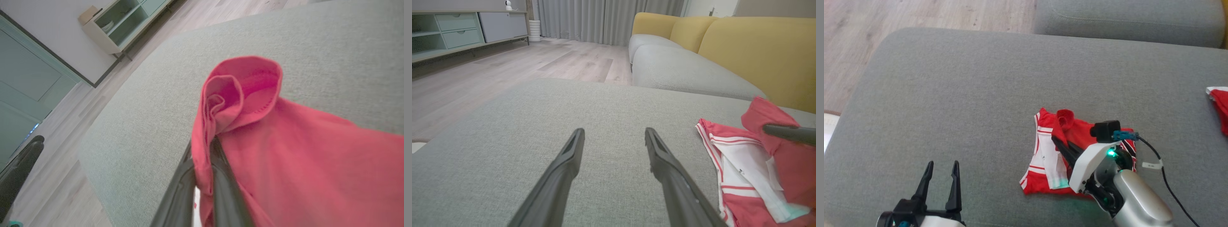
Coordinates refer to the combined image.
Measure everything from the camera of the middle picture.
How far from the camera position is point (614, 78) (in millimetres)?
1599

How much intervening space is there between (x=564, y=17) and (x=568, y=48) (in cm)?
114.8

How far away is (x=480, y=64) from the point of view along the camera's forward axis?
1.59 meters

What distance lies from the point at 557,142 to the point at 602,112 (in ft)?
0.36

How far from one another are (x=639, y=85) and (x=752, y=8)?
1.37 meters

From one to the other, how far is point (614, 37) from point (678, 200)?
12.522 ft

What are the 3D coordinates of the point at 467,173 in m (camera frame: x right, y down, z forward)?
(-0.186, 0.068, 0.187)

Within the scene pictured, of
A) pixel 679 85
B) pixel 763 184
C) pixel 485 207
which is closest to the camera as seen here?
pixel 485 207

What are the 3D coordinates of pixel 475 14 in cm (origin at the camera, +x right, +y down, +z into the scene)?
(-147.0, -112.8, 154.1)

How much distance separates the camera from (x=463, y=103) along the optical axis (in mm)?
957

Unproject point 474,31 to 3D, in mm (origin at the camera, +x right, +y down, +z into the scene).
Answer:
(-1498, -959, 1570)

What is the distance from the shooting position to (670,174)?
0.07 meters

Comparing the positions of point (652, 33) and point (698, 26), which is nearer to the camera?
point (698, 26)

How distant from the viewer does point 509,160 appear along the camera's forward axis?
20.7 centimetres

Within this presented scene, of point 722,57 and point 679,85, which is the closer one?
point 679,85

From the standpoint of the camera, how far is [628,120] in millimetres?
294

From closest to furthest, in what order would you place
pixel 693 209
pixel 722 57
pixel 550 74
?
pixel 693 209, pixel 722 57, pixel 550 74

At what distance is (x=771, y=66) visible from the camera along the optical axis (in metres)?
0.70

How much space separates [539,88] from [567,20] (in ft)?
12.06

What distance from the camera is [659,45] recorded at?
140.2 centimetres

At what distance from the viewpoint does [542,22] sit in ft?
11.04

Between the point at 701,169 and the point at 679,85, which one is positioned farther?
the point at 679,85

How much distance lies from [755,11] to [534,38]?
3.19m
